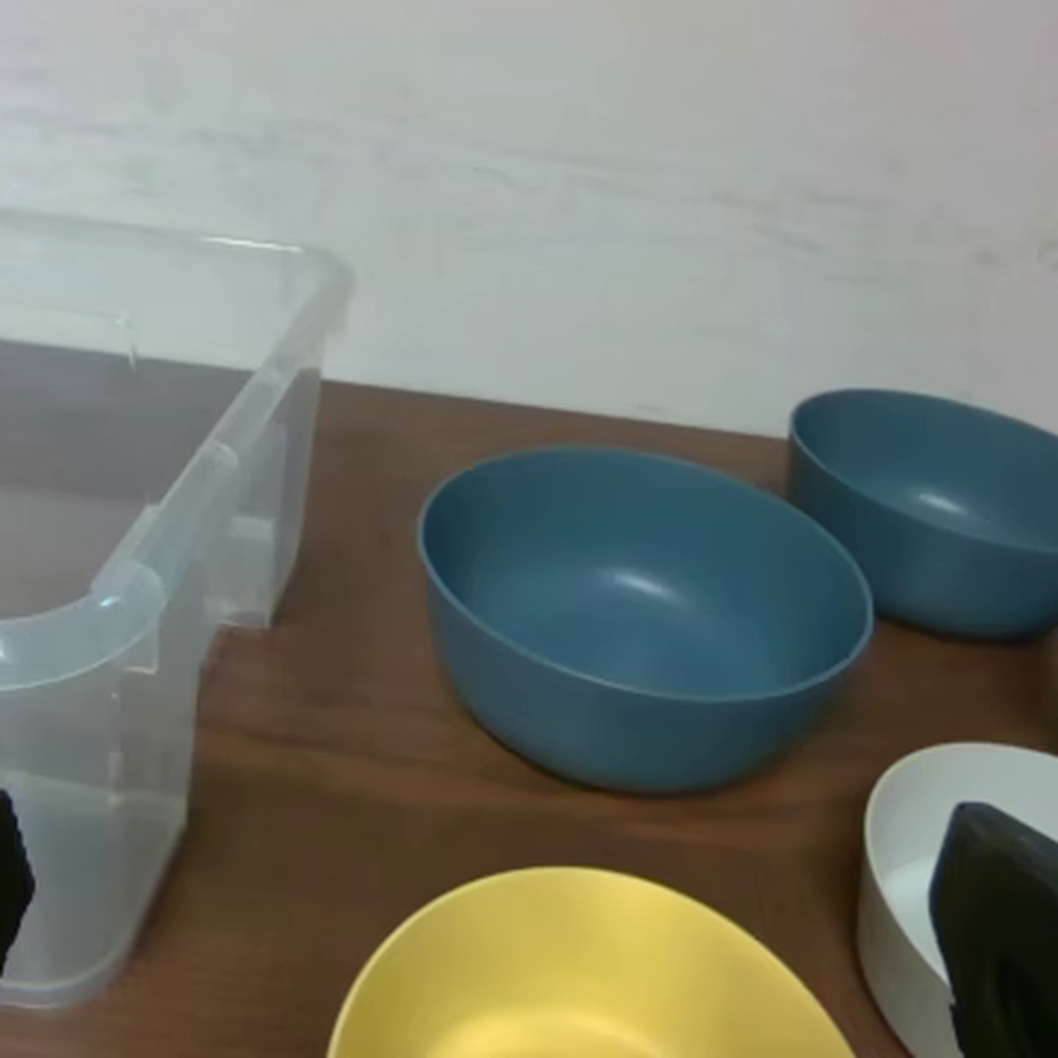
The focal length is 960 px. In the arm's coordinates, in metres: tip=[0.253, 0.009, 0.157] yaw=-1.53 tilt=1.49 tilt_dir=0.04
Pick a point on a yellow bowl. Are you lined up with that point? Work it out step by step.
Yellow bowl: pixel (568, 965)
Going straight down, the gripper lands: below the picture
Offset right in the picture ≈ 0.036 m
Offset up in the picture ≈ 0.098 m
Picture right, in the arm's axes = (cos(yaw), sin(yaw)) = (cos(-1.53), sin(-1.53)) = (0.041, -0.999)
Picture up, in the arm's axes = (-sin(yaw), cos(yaw)) = (0.999, 0.041)
Move = offset right × picture right + offset up × picture up = 0.036 × (0.041, -0.999) + 0.098 × (0.999, 0.041) = (0.099, -0.032) m
Goal = tip + move = (0.253, 0.009) + (0.099, -0.032) = (0.352, -0.023) m
Length of the move = √(0.099² + (-0.032)²) = 0.104 m
Lined up (within 0.02 m)? 0.104 ≥ 0.02, so no
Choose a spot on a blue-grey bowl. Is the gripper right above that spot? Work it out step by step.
Blue-grey bowl: pixel (645, 601)
Going straight down, the gripper lands: below the picture
Offset right in the picture ≈ 0.087 m
Offset up in the picture ≈ 0.292 m
Picture right, in the arm's axes = (cos(yaw), sin(yaw)) = (cos(-1.53), sin(-1.53)) = (0.041, -0.999)
Picture up, in the arm's axes = (-sin(yaw), cos(yaw)) = (0.999, 0.041)
Move = offset right × picture right + offset up × picture up = 0.087 × (0.041, -0.999) + 0.292 × (0.999, 0.041) = (0.295, -0.075) m
Goal = tip + move = (0.253, 0.009) + (0.295, -0.075) = (0.548, -0.066) m
Length of the move = √(0.295² + (-0.075)²) = 0.304 m
Lined up (within 0.02 m)? 0.304 ≥ 0.02, so no
